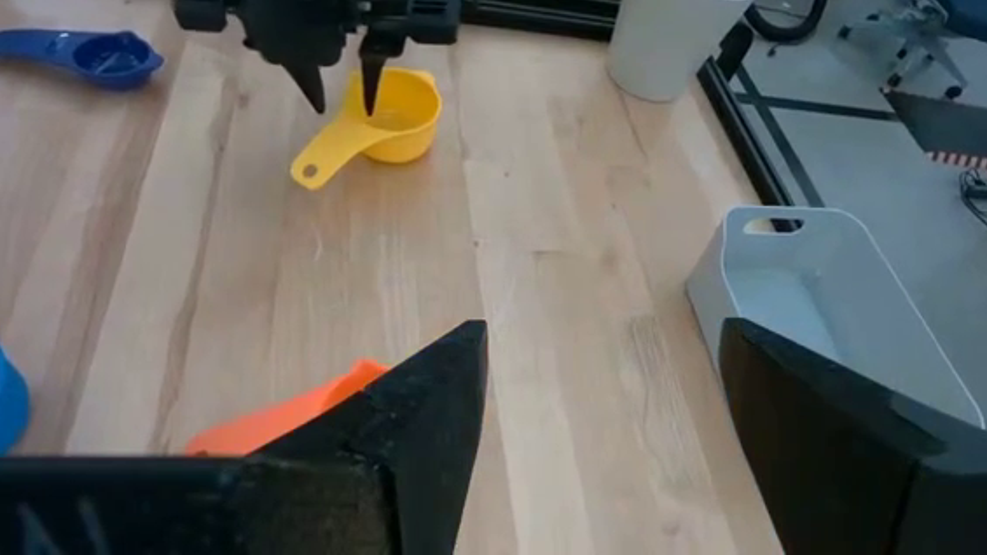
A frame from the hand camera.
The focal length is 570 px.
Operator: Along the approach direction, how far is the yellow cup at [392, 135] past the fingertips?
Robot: 13.3 in
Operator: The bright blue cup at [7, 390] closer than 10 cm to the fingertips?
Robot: no
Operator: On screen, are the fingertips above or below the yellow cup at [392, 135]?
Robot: below
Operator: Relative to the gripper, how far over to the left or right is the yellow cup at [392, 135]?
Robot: 5.1 in left
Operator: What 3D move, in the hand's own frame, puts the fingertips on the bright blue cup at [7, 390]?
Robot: 10.7 in left, then 4.1 in down, then 5.3 in forward
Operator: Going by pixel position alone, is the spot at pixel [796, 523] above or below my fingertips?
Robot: below
